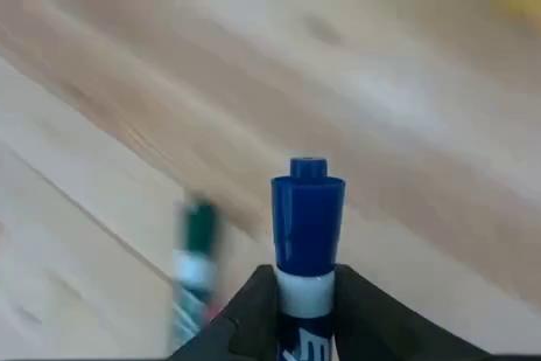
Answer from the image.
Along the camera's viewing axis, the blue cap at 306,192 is 8 cm out.
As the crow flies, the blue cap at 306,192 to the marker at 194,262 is 12 cm.
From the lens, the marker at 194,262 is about 19 cm away.
